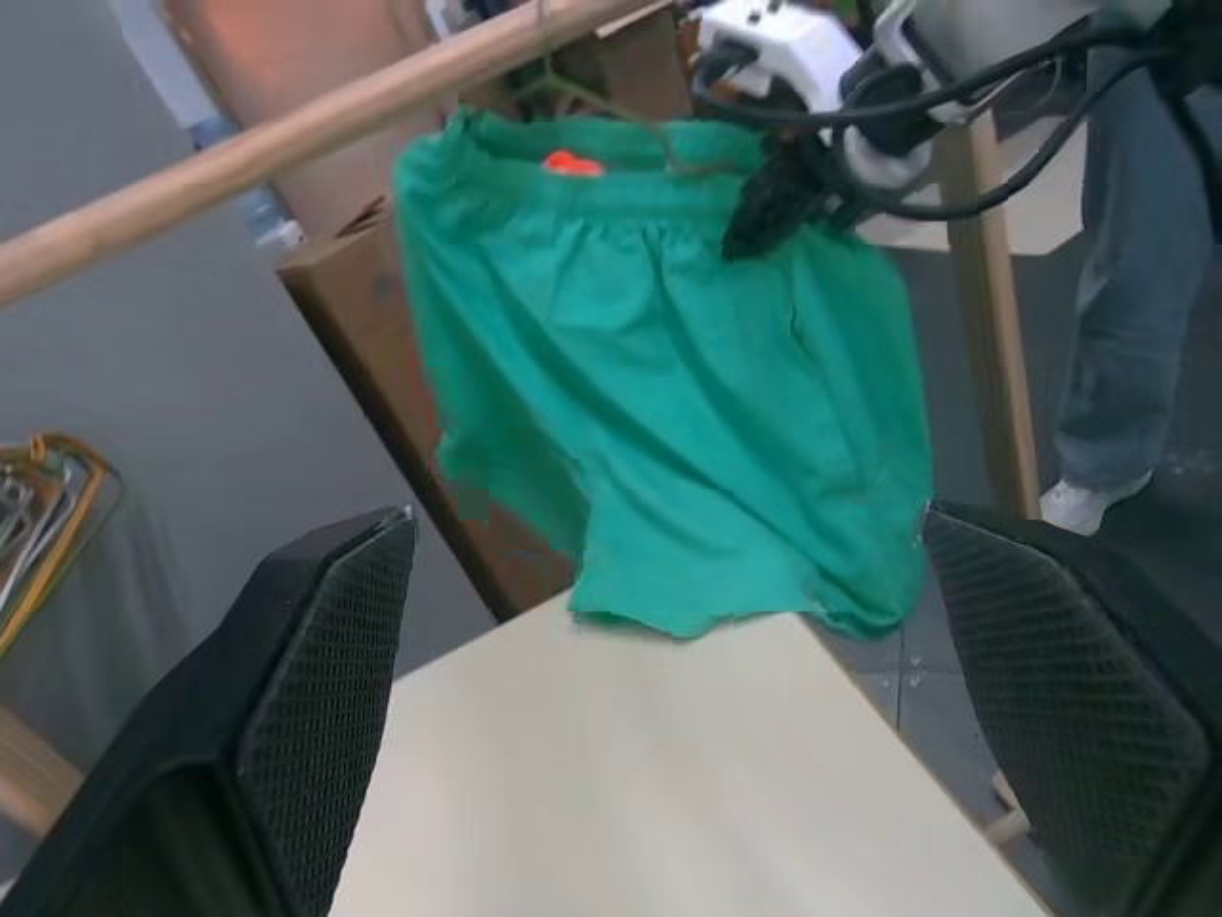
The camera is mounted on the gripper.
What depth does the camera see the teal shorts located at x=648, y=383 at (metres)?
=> About 0.493 m.
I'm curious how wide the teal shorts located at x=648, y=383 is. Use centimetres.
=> About 33.0 cm.
